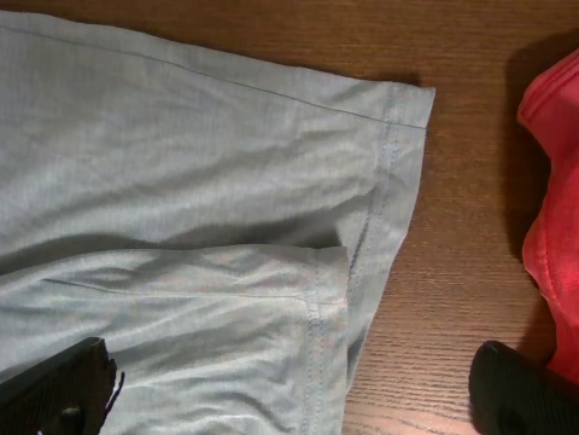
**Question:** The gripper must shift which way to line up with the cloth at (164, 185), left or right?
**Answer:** left

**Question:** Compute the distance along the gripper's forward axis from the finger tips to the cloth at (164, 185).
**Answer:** 12.2 centimetres

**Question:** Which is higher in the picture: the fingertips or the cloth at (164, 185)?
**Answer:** the cloth at (164, 185)

